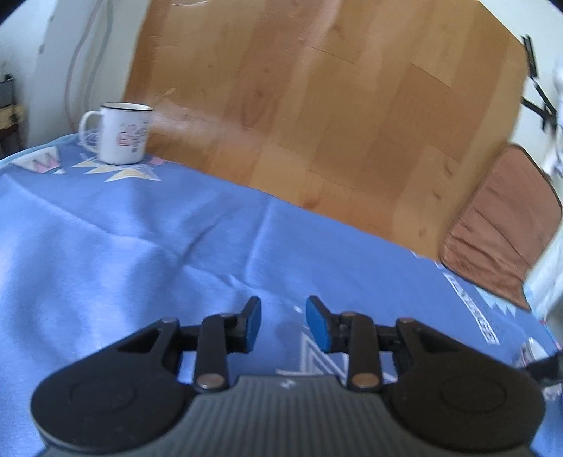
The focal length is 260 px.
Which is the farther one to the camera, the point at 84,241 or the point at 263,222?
the point at 263,222

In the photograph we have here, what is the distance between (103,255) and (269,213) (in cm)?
22.1

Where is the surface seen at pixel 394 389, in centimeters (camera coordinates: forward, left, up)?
(5.2, -2.6, -3.5)

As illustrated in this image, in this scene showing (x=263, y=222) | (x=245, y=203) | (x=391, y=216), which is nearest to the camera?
(x=263, y=222)

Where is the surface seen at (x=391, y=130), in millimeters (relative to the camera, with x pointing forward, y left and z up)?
(408, -183, 196)

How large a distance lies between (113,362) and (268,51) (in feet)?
1.532

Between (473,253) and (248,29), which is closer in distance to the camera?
(248,29)

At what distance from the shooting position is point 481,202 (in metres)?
0.432

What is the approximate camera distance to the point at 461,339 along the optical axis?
0.803 ft

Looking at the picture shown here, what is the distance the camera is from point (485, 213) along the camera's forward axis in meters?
0.440

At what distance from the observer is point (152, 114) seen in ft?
1.082

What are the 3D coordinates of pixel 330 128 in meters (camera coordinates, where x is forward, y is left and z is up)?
(0.419, -0.074, 0.195)

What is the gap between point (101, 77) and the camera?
0.372 m

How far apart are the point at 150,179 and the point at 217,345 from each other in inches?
11.76

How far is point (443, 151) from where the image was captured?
1.351ft

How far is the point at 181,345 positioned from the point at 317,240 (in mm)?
257

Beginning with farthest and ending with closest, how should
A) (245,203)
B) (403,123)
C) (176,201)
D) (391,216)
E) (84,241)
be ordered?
(391,216), (403,123), (245,203), (176,201), (84,241)

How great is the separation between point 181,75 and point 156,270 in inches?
15.68

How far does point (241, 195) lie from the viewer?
36.7 centimetres

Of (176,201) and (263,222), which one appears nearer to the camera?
(176,201)

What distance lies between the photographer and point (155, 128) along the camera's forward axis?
1.340 feet

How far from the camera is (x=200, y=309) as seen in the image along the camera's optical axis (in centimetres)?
17.1

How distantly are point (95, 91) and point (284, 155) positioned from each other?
45.8cm
